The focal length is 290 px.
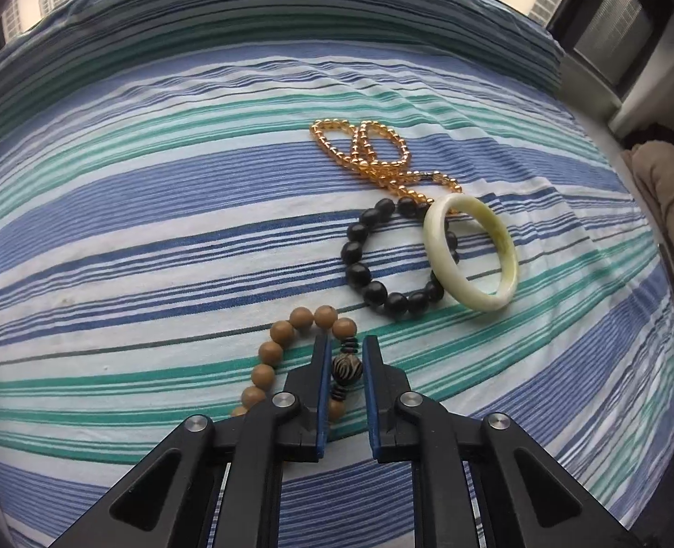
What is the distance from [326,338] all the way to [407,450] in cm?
5.8

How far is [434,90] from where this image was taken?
253 mm

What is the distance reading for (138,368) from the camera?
0.372ft

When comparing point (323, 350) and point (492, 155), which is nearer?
point (323, 350)

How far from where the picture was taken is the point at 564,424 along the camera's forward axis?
5.23 inches

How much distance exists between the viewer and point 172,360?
0.12 m

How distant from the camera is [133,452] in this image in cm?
9.5

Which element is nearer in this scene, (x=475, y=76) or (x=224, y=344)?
(x=224, y=344)

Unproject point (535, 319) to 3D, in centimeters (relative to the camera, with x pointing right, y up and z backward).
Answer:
(13.7, -3.2, -16.2)

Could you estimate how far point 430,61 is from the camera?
29.2 centimetres

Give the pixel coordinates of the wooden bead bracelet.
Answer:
[272, 351]

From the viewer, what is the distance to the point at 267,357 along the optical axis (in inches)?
4.93

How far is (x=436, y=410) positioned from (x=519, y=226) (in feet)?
0.61

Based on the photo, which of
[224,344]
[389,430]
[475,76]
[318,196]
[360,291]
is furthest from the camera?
[475,76]

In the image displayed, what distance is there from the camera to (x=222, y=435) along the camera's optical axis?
0.215 ft

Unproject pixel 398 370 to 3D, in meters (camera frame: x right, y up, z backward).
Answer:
(0.021, -0.034, -0.095)

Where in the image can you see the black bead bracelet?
[370, 261]

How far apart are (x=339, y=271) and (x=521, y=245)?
14.2cm

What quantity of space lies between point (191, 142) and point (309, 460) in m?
0.21
